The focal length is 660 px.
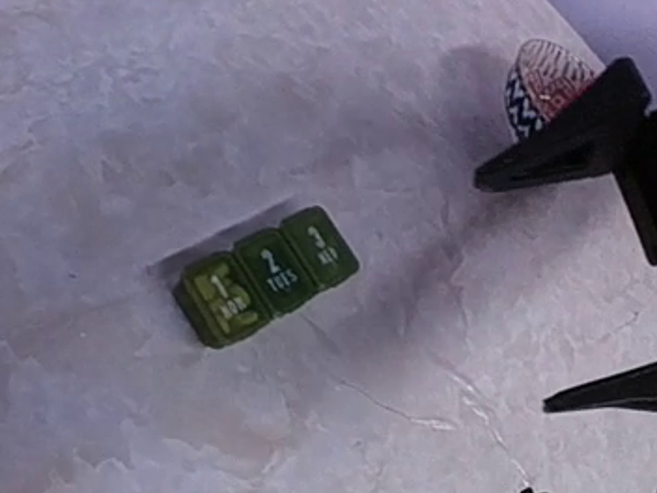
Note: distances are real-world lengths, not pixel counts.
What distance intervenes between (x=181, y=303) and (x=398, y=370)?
0.123 meters

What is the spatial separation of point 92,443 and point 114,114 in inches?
6.98

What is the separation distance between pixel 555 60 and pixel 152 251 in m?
0.357

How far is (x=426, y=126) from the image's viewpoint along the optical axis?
45.3 centimetres

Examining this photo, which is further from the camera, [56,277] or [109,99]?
[109,99]

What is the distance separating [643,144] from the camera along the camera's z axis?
256mm

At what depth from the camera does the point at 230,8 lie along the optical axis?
42.2cm

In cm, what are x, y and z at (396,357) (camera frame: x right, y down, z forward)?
(3.7, 5.9, 35.2)

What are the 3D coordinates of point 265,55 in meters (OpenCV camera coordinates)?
(-0.039, -0.124, 0.415)

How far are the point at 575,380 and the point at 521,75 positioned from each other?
20.8cm

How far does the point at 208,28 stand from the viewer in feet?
1.321

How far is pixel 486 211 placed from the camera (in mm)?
439

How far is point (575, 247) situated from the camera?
0.471m

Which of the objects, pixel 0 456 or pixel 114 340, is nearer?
pixel 0 456

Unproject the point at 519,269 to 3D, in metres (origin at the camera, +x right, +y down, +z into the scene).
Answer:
(0.128, 0.016, 0.428)

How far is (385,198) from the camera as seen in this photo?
40.2 centimetres

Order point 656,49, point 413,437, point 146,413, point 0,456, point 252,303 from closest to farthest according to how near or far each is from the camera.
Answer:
point 0,456 < point 146,413 < point 252,303 < point 413,437 < point 656,49

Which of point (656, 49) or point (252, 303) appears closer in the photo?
point (252, 303)

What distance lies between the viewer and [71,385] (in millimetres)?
266

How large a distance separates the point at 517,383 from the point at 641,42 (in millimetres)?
497

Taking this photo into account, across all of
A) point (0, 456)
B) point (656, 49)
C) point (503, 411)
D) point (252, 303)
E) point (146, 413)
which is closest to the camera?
point (0, 456)

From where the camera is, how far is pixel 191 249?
0.325 metres

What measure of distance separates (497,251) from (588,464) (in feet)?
0.493
